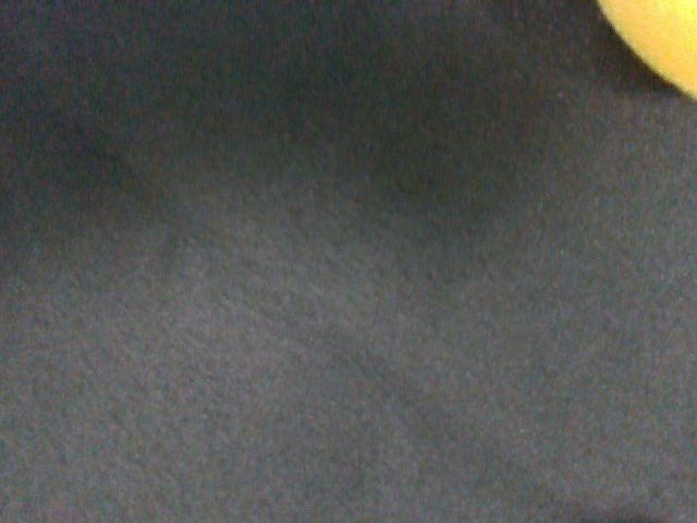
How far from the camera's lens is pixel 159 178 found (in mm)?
157

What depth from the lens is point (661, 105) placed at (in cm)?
15.2

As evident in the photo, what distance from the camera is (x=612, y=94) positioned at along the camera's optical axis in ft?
0.50

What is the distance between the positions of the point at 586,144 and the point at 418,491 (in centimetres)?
8.9

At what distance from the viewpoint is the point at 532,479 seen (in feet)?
0.50

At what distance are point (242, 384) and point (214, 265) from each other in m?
0.03

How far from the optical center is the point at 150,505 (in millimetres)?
157

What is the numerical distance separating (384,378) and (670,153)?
0.273 ft

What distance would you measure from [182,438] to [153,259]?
0.140 ft

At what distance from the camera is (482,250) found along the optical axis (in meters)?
0.15

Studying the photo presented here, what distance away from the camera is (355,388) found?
15.5cm

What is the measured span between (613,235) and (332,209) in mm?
65

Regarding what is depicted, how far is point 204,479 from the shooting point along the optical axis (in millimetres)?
157

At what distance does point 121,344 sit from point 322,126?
0.07 meters

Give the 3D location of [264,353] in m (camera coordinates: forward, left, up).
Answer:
(0.156, 0.020, -0.021)

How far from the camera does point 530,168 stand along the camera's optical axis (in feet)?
0.50

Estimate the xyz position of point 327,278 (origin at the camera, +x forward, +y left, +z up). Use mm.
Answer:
(155, 5, -4)

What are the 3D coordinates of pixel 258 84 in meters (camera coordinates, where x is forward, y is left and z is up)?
(0.156, 0.021, 0.042)
